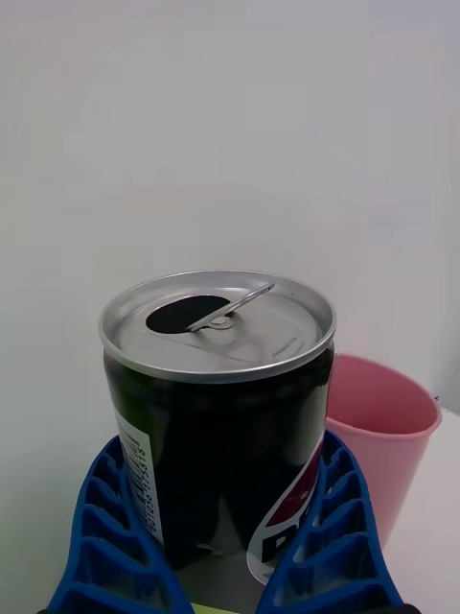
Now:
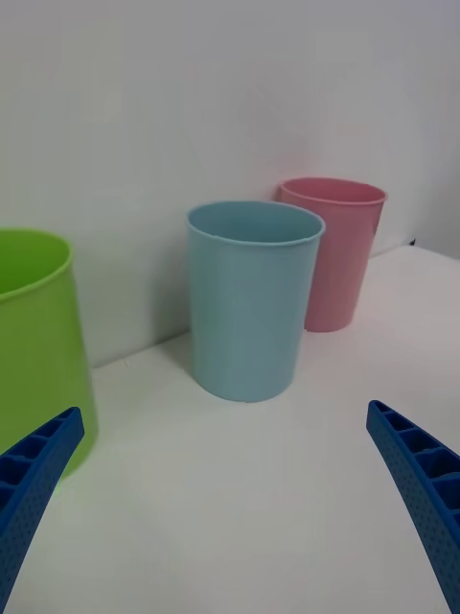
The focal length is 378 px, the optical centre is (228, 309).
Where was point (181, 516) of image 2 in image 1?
out of view
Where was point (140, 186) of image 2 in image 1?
[41, 413]
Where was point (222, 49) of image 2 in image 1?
[202, 208]
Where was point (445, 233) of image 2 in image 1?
out of view
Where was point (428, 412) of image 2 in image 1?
out of view
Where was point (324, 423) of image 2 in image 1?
out of view
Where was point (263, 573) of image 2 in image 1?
out of view
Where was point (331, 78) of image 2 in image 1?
[354, 239]
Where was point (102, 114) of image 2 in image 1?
out of view
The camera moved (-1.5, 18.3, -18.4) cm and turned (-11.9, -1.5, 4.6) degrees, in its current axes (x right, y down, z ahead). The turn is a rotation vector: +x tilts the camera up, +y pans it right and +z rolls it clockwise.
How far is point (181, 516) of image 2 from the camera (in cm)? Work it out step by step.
Same point in image 1: out of view, so can't triangulate
Estimated depth ≈ 35.6 cm
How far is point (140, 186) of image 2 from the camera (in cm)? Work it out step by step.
Same point in image 1: (41, 413)
Lens distortion: small
Without the rotation = (41, 413) rotated by (11.9, 1.5, -4.6) degrees = (65, 345)
Shift in y = 345 - 186 = 159 px
Pixels from centre = 345 - 309 = 36 px
Depth = (focal length * move down - pixels from centre * move ahead) / shift = (378 * 18.3 - 36 * (-18.4)) / 159 = (6917.4 - (-662.4)) / 159 = 7579.8 / 159 = 47.7 cm
